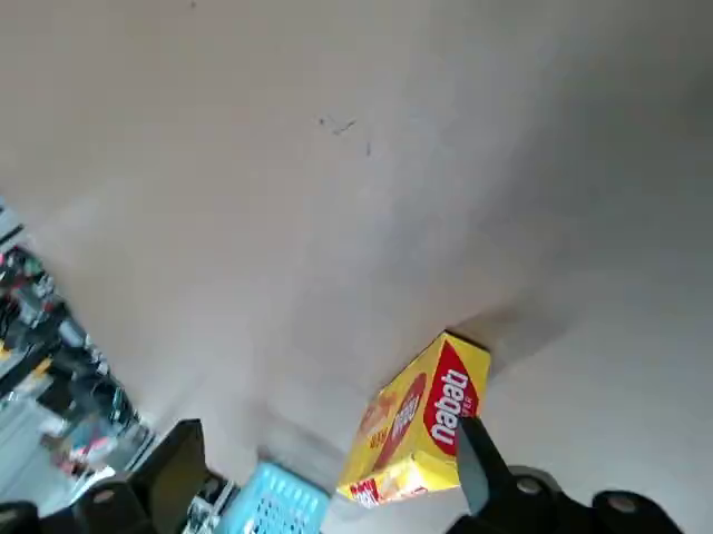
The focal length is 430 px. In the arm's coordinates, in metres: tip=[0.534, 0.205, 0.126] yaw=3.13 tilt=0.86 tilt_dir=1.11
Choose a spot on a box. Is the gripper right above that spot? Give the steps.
Box: at (402, 456)
Spot straight below the gripper: (447, 211)
Offset right in the picture ≈ 0.020 m (as if seen from straight overhead; perspective puts the point's pixel left of the landing spot)
Offset up in the picture ≈ -0.123 m
Picture right, in the arm's axes = (cos(yaw), sin(yaw)) = (cos(3.13), sin(3.13)) = (-1.000, 0.012)
Picture up, in the arm's axes = (-sin(yaw), cos(yaw)) = (-0.012, -1.000)
Move = offset right × picture right + offset up × picture up = 0.020 × (-1.000, 0.012) + (-0.123) × (-0.012, -1.000) = (-0.019, 0.123) m
New position = tip + move = (0.534, 0.205) + (-0.019, 0.123) = (0.515, 0.328) m
Distance to move = √((-0.019)² + 0.123²) = 0.124 m
Lined up (within 0.02 m)? 0.124 ≥ 0.02, so no
